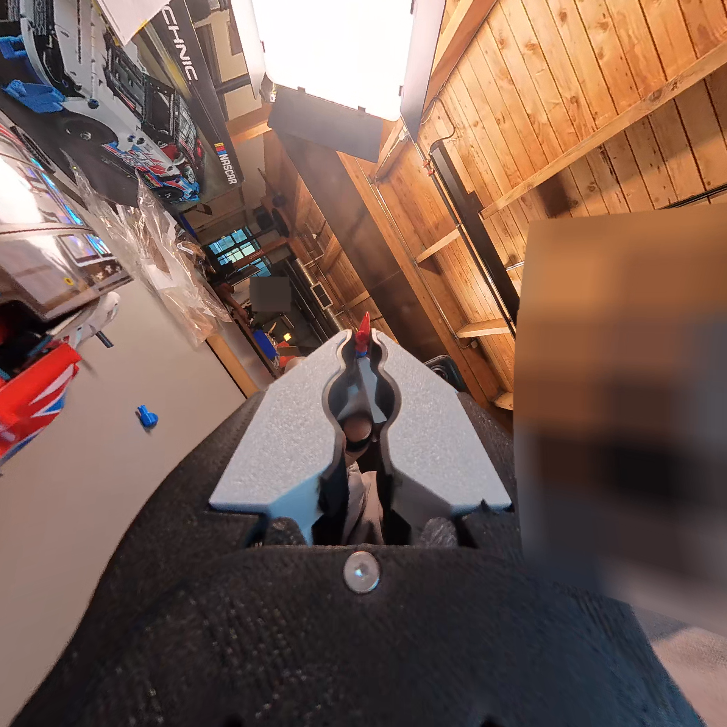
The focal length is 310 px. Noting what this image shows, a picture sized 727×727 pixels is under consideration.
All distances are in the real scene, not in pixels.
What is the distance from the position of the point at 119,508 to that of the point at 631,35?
9.809 feet

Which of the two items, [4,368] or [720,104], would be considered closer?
[4,368]

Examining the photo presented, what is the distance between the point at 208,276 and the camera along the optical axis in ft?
10.188

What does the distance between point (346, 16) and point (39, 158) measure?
0.462 meters

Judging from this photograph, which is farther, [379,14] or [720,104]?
[720,104]

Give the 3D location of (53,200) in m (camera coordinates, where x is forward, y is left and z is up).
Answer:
(0.113, 0.115, 0.060)

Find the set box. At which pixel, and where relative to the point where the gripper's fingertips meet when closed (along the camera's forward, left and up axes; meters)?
[118,98], offset (0.270, 0.340, 0.352)

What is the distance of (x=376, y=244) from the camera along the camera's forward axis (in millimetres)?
4261

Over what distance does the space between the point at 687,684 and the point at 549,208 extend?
3.265 meters

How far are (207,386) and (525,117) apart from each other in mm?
3175

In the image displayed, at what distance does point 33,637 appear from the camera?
93 millimetres

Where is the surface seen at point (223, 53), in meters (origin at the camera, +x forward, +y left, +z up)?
(3.262, 1.496, 3.311)

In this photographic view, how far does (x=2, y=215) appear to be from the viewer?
0.087m

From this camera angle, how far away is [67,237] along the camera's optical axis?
109 mm

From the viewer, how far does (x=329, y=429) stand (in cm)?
8.2

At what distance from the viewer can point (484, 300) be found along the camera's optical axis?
3.986 meters

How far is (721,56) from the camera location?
4.549 feet

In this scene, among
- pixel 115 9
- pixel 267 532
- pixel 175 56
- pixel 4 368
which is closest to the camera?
pixel 267 532
